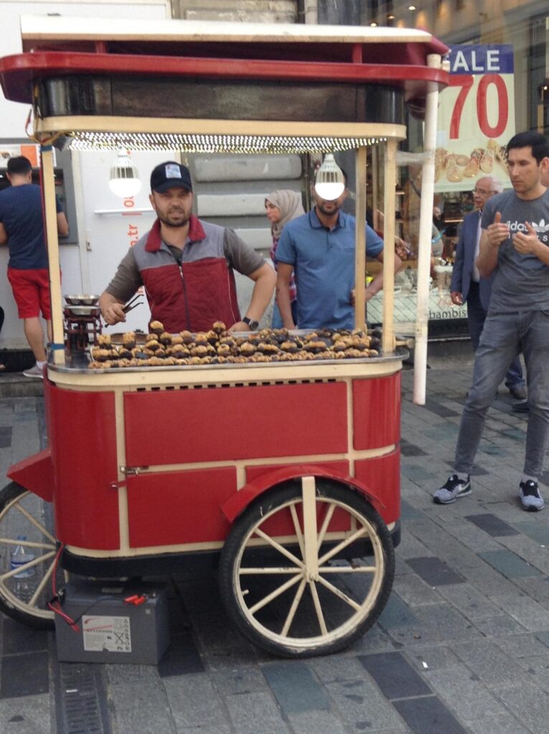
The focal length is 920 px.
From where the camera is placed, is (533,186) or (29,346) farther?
(29,346)

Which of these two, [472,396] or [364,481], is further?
[472,396]

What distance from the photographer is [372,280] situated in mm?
5285

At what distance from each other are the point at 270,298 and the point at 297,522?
4.24 ft

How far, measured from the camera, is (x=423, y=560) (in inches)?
169

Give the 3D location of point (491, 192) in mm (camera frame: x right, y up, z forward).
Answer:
(1604, 1289, 6754)

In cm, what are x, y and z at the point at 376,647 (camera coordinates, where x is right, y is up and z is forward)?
(39, -107, 348)

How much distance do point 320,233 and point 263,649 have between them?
2475 mm

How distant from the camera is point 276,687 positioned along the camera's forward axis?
10.5ft

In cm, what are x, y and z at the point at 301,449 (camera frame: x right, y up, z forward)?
(10, -30, 339)

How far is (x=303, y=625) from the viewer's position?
366cm

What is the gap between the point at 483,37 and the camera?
8.81 m

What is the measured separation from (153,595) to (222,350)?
0.93 meters

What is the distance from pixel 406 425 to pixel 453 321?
245cm

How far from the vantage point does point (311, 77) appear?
3.17 meters

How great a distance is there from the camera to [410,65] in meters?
3.28

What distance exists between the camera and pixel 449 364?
893 centimetres

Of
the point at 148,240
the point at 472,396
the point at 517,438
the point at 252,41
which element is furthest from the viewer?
the point at 517,438

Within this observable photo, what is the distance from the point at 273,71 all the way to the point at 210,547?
5.61ft

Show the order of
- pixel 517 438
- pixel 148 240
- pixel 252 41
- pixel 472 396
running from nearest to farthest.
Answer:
pixel 252 41 < pixel 148 240 < pixel 472 396 < pixel 517 438

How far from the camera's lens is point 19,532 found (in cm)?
461

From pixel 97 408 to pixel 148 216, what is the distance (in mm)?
5107

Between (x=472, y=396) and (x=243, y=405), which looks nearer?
(x=243, y=405)
